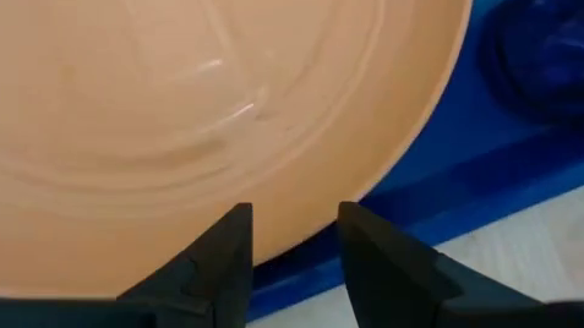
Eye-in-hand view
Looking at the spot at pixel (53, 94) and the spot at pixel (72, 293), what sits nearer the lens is the spot at pixel (72, 293).
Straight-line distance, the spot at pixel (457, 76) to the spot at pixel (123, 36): 13.7 cm.
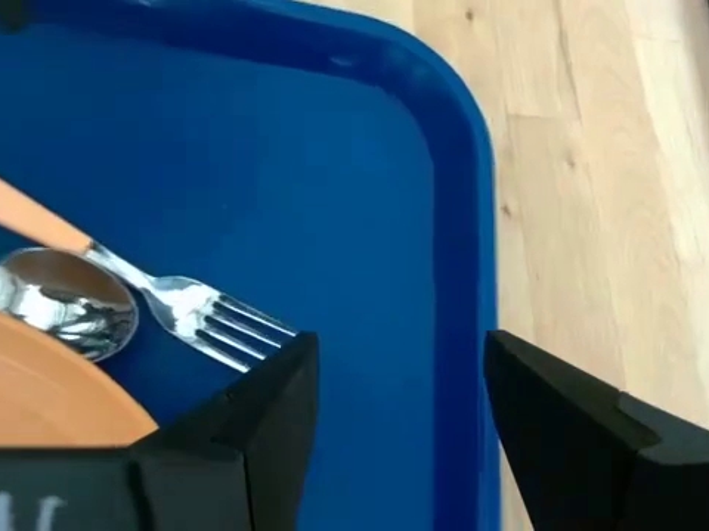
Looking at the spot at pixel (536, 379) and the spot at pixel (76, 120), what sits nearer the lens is the spot at pixel (536, 379).
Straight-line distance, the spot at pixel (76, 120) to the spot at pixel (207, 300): 9.2 cm.
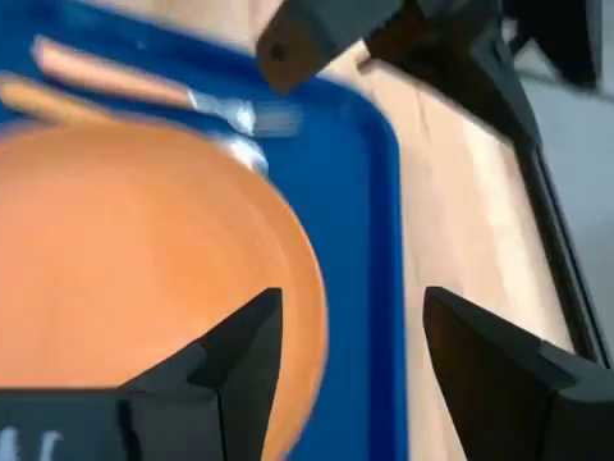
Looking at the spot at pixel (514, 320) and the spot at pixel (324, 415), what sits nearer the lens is the spot at pixel (324, 415).
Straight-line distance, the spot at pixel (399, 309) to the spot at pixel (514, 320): 12.8 cm.
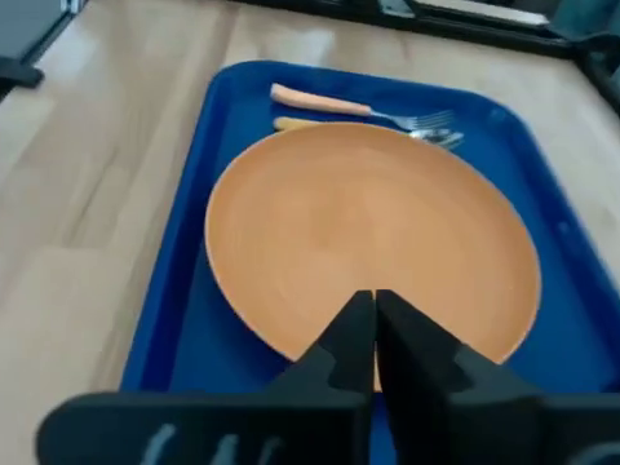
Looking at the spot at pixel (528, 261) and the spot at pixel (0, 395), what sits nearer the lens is the spot at pixel (0, 395).
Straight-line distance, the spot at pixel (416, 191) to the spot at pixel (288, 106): 17.2 cm.
